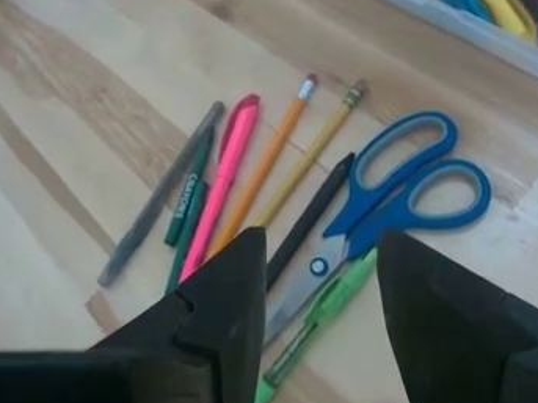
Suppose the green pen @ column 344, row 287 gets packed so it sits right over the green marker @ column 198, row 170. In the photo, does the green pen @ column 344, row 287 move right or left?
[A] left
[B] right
A
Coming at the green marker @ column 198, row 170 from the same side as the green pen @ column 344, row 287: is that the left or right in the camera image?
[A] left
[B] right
B
